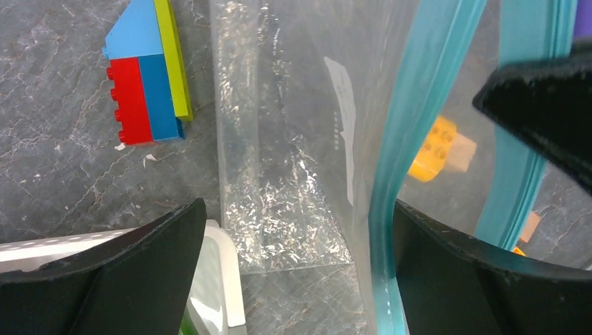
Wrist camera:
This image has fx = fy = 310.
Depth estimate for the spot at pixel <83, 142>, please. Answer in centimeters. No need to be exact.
Approx. 25 cm.
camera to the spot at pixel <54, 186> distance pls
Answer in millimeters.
Approx. 246 mm.
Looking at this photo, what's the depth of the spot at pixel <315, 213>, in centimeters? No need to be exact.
Approx. 29 cm.
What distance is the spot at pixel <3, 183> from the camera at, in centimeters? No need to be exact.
Approx. 24 cm.
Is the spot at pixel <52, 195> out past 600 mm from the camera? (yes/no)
No.
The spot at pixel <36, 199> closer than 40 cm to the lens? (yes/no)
Yes.
